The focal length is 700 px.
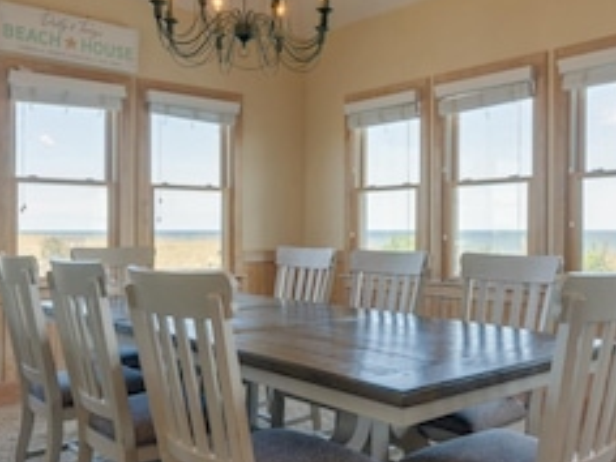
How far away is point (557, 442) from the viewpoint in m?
1.60

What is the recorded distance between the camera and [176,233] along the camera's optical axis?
5.38 metres

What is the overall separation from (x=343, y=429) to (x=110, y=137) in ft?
10.2

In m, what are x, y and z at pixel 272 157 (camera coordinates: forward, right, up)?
(5.85, -0.28, 0.60)

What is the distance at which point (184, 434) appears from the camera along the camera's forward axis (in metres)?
1.91

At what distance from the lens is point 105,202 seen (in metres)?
5.02

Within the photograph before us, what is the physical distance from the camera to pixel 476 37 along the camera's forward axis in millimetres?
4696

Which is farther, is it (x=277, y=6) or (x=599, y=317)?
(x=277, y=6)

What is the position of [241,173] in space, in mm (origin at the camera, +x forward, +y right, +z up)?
(5643, -517, 452)

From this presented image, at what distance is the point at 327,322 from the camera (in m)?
2.83

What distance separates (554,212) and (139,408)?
2.84m

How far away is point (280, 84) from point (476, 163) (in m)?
1.91

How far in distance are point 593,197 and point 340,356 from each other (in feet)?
8.59

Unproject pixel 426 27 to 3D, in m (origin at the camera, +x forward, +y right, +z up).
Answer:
(5.04, 0.86, 1.45)

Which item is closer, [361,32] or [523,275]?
[523,275]

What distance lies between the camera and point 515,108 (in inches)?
178

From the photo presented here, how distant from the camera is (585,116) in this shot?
13.6 feet

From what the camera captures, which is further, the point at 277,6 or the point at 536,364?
the point at 277,6

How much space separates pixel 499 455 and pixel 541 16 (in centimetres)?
322

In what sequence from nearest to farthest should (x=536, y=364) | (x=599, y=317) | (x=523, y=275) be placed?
1. (x=599, y=317)
2. (x=536, y=364)
3. (x=523, y=275)

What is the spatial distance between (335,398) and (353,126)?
3902 mm

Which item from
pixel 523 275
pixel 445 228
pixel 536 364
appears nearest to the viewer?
pixel 536 364

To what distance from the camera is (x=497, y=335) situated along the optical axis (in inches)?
97.3
